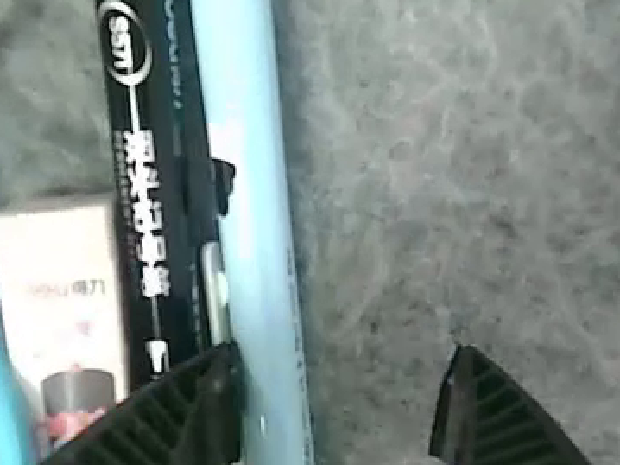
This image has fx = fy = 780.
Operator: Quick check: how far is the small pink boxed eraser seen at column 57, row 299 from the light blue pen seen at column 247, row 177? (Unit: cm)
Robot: 3.1 cm
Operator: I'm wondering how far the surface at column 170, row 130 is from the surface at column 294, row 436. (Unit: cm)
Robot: 4.9 cm
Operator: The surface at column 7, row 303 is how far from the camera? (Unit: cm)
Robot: 10.4 cm
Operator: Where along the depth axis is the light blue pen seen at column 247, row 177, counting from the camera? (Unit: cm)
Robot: 11.0 cm
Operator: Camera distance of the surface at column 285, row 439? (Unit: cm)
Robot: 11.8 cm
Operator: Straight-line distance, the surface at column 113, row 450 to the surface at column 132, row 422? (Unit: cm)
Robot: 0.5 cm
